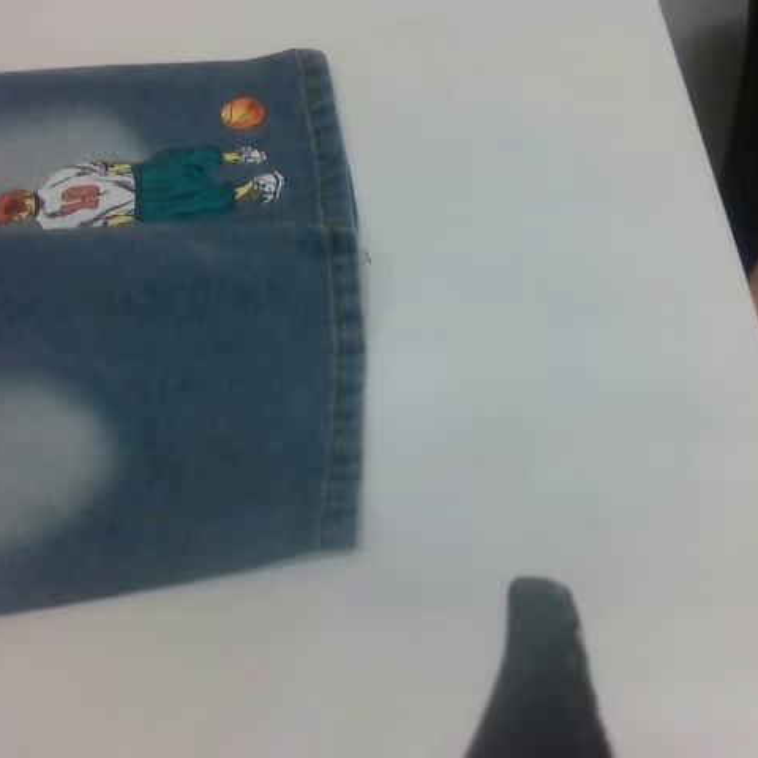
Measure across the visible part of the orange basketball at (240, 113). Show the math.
Actual size: about 2.8 cm
Endpoints: (221, 113), (266, 113)
Apparent size = 266 - 221 = 45 px
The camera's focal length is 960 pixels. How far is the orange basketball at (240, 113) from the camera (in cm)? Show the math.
Depth = focal length * actual size / apparent size = 960 * 2.8 / 45 = 59.7 cm
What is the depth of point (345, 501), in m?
0.453
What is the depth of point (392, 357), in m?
0.498
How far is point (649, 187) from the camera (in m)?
0.559
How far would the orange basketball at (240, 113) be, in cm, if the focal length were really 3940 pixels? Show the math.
Depth = focal length * actual size / apparent size = 3940 * 2.8 / 45 = 245.2 cm
